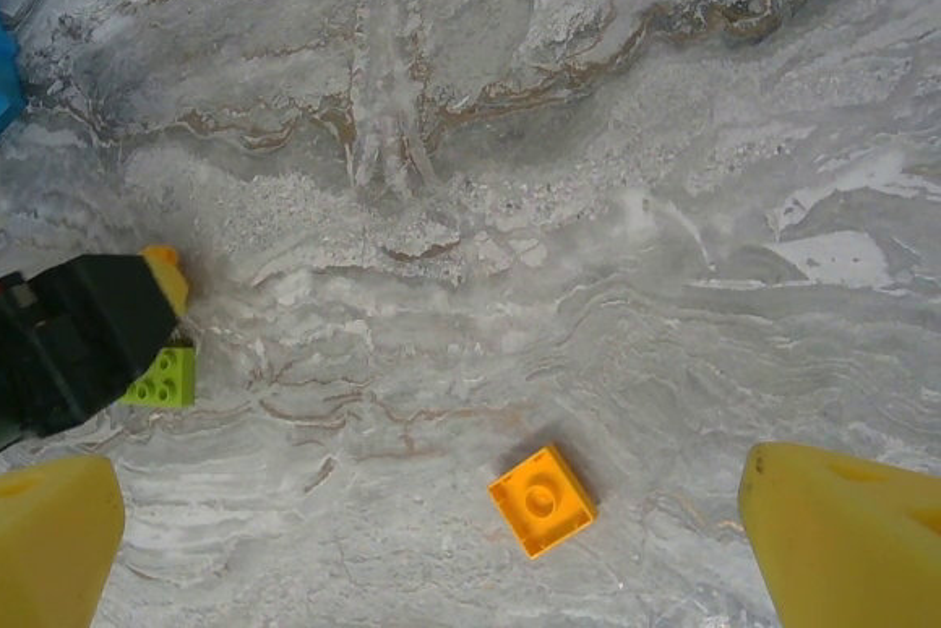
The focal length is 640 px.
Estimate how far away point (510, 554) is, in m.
0.26
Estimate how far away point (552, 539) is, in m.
0.24
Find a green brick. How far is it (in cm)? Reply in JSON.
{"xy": [167, 385], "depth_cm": 33.6}
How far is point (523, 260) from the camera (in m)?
0.27
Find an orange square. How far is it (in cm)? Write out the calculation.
Position in the image: (542, 502)
Edges: (519, 466), (566, 537)
Size in the image = sqrt((566 - 519)^2 + (537 - 466)^2) = 85 px
Physical size: about 3.1 cm
Distance = focal length * physical size / size in the image = 640 * 3.1 / 85 = 23.3 cm
